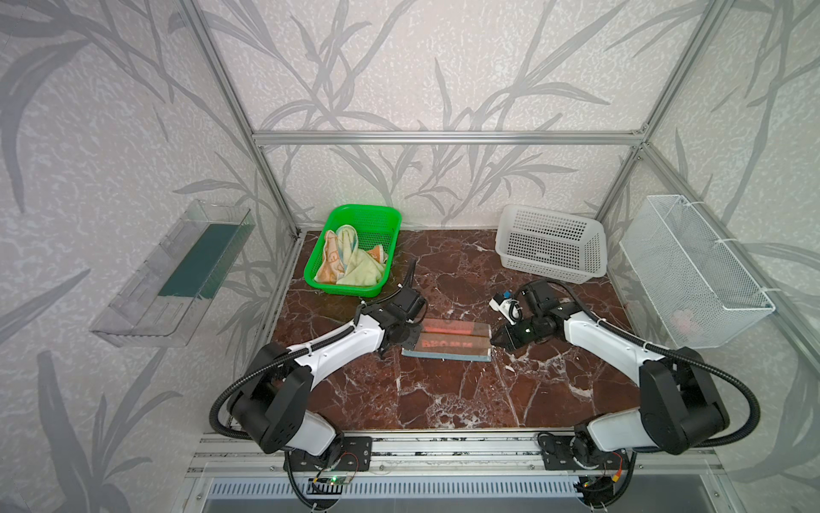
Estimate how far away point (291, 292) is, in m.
1.06
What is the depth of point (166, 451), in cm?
68.1
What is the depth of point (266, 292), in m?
1.09
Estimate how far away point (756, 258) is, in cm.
66.1
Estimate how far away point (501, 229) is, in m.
1.10
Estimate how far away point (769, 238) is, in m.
0.64
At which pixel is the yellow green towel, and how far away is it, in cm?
(361, 268), 103.8 cm
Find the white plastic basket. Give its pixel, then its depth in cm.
(571, 248), 117.5 cm
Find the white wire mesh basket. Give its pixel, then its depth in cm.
(694, 302), 78.7 cm
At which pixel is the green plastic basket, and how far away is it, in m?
(352, 254), 1.066 m
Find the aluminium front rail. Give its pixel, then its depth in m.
(390, 453), 0.767 m
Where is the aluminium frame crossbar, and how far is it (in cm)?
(427, 137), 96.7 cm
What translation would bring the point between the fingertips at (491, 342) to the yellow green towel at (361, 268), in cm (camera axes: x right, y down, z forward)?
-39.7, -19.7, 17.4
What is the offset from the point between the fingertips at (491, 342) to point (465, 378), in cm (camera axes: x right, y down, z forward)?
-6.9, 10.4, 1.2
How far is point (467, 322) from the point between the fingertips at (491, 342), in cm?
13.0
